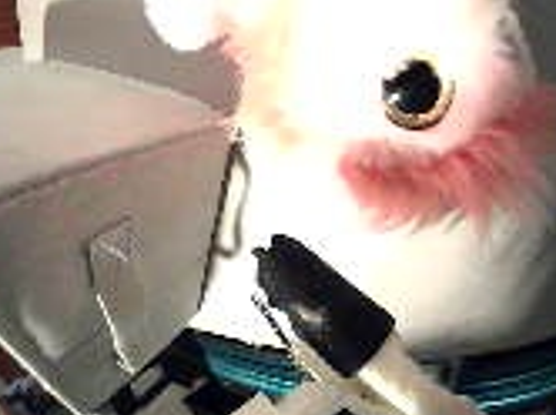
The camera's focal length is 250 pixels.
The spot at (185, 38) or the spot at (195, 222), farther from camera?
the spot at (195, 222)
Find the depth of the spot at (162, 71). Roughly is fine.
~16 cm
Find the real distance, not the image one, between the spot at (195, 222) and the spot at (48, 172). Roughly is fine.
~11 cm
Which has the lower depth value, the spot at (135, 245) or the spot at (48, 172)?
the spot at (48, 172)
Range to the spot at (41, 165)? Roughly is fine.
~6 cm
